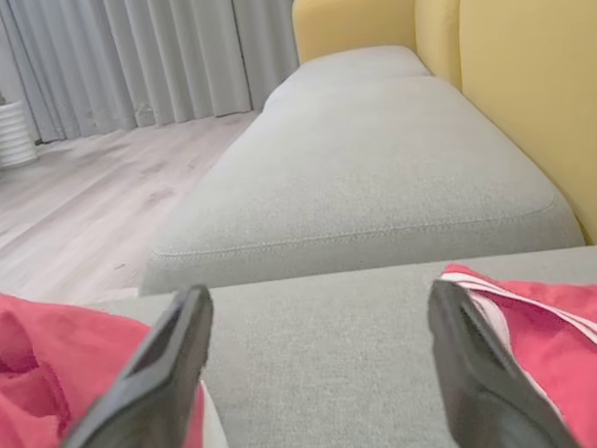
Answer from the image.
Measured from the camera, the closer of pixel (x=528, y=181) and pixel (x=31, y=261) is pixel (x=528, y=181).
The depth at pixel (x=207, y=77) is 378.5 cm.
Relative to the camera, pixel (x=415, y=40) sits at a depth of 261.9 cm.
Given pixel (x=242, y=165) and pixel (x=490, y=357), the farther one from the lens is pixel (x=242, y=165).
distance from pixel (x=415, y=40) to pixel (x=207, y=77) is roughly 166.6 cm
Between pixel (x=528, y=181) and pixel (x=242, y=165), the distance is 45.6 cm.
In this image, the depth of pixel (x=343, y=121) is roughly 106.3 cm.
